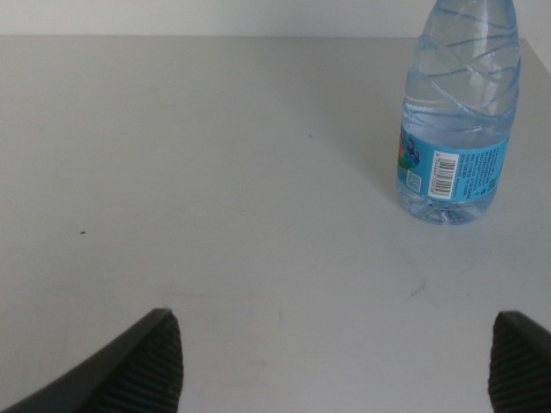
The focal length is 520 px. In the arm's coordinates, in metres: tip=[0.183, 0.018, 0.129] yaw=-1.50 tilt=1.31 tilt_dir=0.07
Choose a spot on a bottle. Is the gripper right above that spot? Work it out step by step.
Bottle: at (462, 96)
Where the gripper would land: below the picture
Offset right in the picture ≈ 0.076 m
Offset up in the picture ≈ 0.192 m
Picture right, in the arm's axes = (cos(yaw), sin(yaw)) = (cos(-1.50), sin(-1.50)) = (0.071, -0.997)
Picture up, in the arm's axes = (-sin(yaw), cos(yaw)) = (0.997, 0.071)
Move = offset right × picture right + offset up × picture up = 0.076 × (0.071, -0.997) + 0.192 × (0.997, 0.071) = (0.197, -0.062) m
Goal = tip + move = (0.183, 0.018) + (0.197, -0.062) = (0.380, -0.044) m
Length of the move = √(0.197² + (-0.062)²) = 0.207 m
Lined up (within 0.02 m)? 0.207 ≥ 0.02, so no
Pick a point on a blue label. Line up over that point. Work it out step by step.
Blue label: at (448, 173)
Where the gripper would land: below the picture
Offset right in the picture ≈ 0.073 m
Offset up in the picture ≈ 0.184 m
Picture right, in the arm's axes = (cos(yaw), sin(yaw)) = (cos(-1.50), sin(-1.50)) = (0.071, -0.997)
Picture up, in the arm's axes = (-sin(yaw), cos(yaw)) = (0.997, 0.071)
Move = offset right × picture right + offset up × picture up = 0.073 × (0.071, -0.997) + 0.184 × (0.997, 0.071) = (0.189, -0.060) m
Goal = tip + move = (0.183, 0.018) + (0.189, -0.060) = (0.372, -0.042) m
Length of the move = √(0.189² + (-0.060)²) = 0.198 m
Already lined up (within 0.02 m)? 0.198 ≥ 0.02, so no
